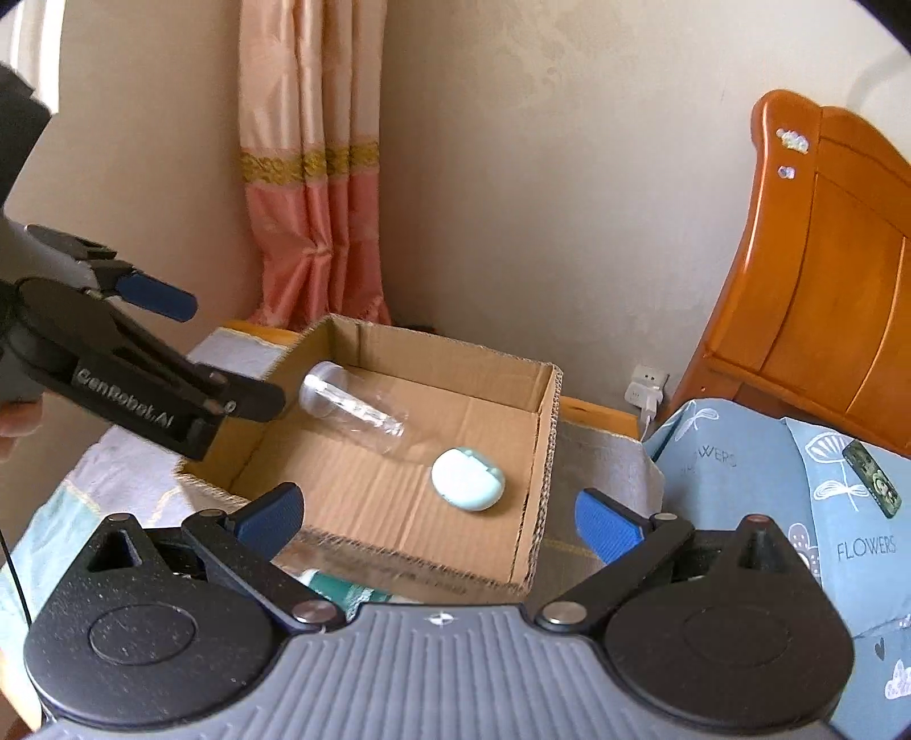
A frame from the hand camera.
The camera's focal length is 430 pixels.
Which is closest to the camera between the blue flowered pillow and the pale mint oval case?
1: the blue flowered pillow
2: the pale mint oval case
Answer: 2
Could a parallel gripper set to 47mm close around the pale mint oval case?
1: No
2: Yes
Answer: 1
Checking: how far is the teal-labelled bottle from my camera right now?
1: 250mm
2: 360mm
3: 747mm
4: 519mm
Answer: 1
